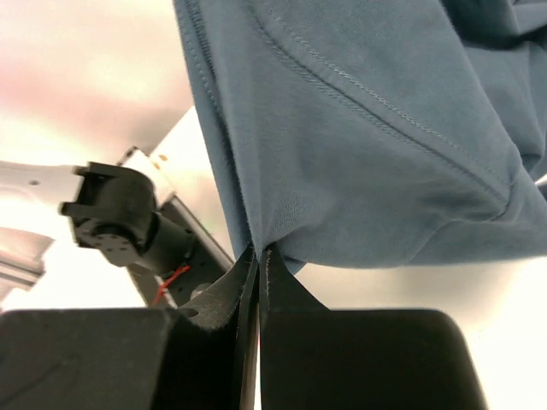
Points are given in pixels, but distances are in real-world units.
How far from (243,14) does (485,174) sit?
0.127 m

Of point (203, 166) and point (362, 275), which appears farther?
point (203, 166)

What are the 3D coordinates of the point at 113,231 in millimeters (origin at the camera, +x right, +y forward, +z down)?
(-156, 323, 23)

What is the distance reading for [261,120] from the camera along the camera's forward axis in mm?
112

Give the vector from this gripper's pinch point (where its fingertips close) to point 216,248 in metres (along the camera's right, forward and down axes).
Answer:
(-0.066, 0.260, 0.031)

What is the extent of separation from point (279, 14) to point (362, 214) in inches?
3.60

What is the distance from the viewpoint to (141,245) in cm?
34.8

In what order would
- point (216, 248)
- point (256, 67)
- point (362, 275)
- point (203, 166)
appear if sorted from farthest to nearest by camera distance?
point (203, 166)
point (216, 248)
point (362, 275)
point (256, 67)

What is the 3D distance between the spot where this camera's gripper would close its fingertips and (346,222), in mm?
40

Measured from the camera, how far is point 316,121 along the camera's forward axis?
0.121 metres

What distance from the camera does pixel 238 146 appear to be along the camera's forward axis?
0.110 metres

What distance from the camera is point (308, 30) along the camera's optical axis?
0.109 meters

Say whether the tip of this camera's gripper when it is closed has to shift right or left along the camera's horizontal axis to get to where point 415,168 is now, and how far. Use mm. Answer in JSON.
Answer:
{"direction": "right", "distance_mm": 63}

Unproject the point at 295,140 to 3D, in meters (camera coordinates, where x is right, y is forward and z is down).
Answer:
(0.007, 0.122, -0.024)

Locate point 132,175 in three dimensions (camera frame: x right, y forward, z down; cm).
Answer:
(-14.6, 34.4, -3.3)

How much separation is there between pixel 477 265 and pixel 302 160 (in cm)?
20.4

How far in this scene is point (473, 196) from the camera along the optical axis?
161 millimetres

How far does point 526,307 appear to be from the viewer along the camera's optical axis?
0.228m

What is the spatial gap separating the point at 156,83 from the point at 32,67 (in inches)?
7.52

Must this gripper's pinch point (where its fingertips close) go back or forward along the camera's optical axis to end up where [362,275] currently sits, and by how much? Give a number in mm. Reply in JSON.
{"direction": "forward", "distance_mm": 151}

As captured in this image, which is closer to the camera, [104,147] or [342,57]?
[342,57]

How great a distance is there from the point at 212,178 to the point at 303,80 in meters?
0.393

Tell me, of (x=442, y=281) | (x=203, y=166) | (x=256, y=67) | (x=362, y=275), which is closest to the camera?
(x=256, y=67)

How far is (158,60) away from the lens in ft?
1.997

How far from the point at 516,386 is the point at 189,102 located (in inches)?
25.96

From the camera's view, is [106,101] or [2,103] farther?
[106,101]

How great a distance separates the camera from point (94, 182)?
13.02 inches
